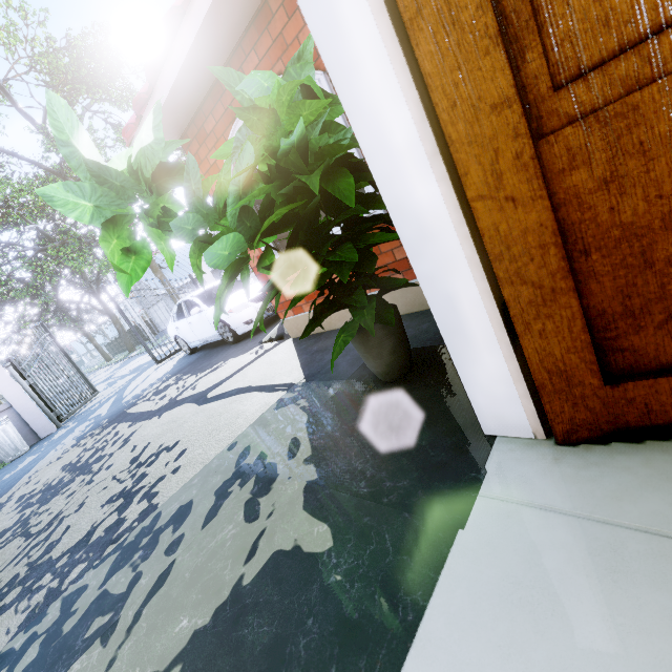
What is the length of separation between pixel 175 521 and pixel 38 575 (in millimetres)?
1490

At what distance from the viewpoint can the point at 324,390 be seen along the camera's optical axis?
2.55 m

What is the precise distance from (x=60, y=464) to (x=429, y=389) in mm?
6179

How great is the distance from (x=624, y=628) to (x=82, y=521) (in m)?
3.71

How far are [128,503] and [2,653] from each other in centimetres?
120

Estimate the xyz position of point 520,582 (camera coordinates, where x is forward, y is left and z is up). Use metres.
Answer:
(0.70, -0.38, -0.51)

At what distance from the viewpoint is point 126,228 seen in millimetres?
1633

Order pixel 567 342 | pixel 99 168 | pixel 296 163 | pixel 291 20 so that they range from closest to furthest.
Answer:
pixel 567 342
pixel 296 163
pixel 99 168
pixel 291 20

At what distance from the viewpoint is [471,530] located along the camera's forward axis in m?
0.84

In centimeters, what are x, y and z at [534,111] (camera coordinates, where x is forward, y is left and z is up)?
(66, -39, 44)

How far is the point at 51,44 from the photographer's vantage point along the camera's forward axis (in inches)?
419

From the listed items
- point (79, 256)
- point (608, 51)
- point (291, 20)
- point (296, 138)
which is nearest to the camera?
point (608, 51)

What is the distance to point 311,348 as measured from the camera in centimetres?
433

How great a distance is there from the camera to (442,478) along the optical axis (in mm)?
1027

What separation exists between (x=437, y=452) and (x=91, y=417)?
9.27 m

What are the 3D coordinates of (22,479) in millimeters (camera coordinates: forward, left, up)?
(5508, 5138, -2349)

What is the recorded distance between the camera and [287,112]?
1.32 meters

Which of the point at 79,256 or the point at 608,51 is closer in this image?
the point at 608,51

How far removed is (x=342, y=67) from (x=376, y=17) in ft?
0.38

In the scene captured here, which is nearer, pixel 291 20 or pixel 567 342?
pixel 567 342

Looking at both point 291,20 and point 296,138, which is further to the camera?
point 291,20

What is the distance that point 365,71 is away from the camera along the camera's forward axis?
76 centimetres

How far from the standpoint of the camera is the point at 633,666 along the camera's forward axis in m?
0.53
